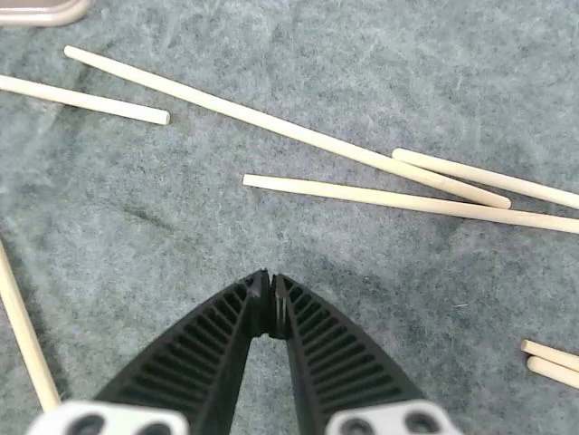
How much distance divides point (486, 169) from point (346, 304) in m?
0.082

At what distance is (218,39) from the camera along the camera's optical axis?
7.30 inches

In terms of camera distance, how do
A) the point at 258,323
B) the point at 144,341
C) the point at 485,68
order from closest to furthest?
the point at 258,323 < the point at 144,341 < the point at 485,68

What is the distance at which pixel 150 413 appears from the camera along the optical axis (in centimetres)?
7.3

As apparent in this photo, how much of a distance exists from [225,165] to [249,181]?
0.013 m

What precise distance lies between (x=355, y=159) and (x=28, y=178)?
0.434 feet

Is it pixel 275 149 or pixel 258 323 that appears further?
pixel 275 149

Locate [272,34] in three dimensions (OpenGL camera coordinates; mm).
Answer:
(-6, 81, -187)

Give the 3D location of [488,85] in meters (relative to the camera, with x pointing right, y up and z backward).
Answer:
(0.090, 0.057, -0.183)

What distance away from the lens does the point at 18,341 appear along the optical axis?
0.146 m

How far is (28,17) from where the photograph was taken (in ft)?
0.597

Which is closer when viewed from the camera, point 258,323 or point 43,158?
point 258,323

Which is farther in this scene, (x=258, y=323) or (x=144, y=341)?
(x=144, y=341)

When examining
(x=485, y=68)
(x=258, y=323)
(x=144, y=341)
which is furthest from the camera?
(x=485, y=68)

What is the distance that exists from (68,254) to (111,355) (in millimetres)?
42

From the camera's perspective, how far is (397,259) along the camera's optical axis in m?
0.161

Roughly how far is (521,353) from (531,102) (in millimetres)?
107

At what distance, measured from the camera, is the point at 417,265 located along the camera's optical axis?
0.160 metres

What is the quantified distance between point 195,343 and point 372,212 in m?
0.094

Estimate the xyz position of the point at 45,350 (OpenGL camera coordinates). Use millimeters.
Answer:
(-86, -49, -148)

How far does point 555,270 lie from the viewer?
0.161 m

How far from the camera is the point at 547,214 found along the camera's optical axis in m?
0.168

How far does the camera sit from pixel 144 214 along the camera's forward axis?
163mm
